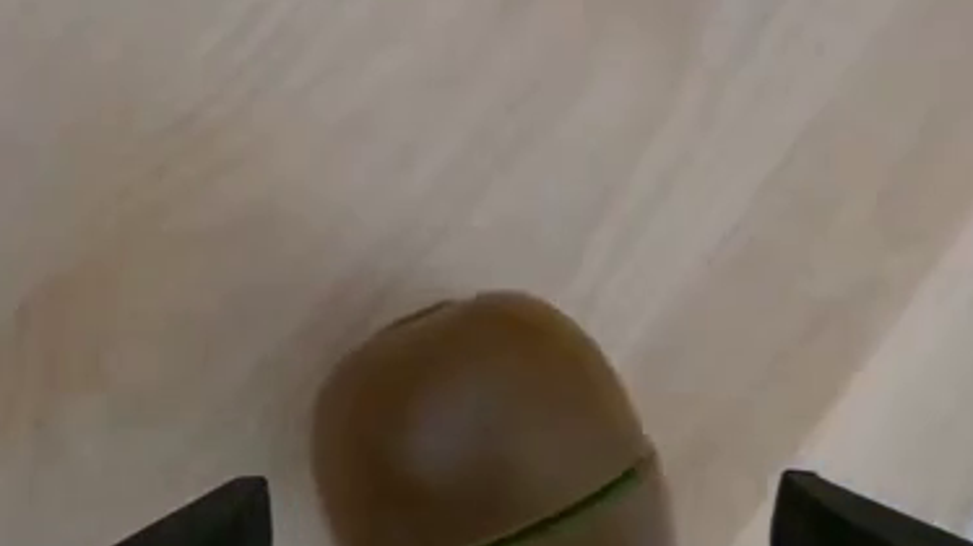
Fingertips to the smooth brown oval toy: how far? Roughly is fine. ~0.01 m
